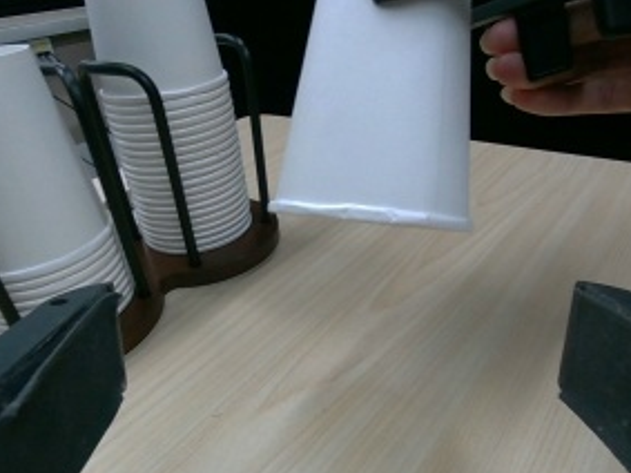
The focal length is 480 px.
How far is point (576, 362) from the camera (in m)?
0.086
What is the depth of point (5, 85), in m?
0.195
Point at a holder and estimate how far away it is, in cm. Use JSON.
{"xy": [163, 271], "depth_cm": 29.4}
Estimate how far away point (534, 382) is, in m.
0.210
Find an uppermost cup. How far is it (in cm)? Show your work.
Position in the image: (150, 32)
Opposite edges: (94, 45), (215, 45)
Size in pixels = 215 - 94 = 121 px
Real size: about 6.3 cm
Depth = focal length * real size / size in pixels = 480 * 6.3 / 121 = 25.0 cm
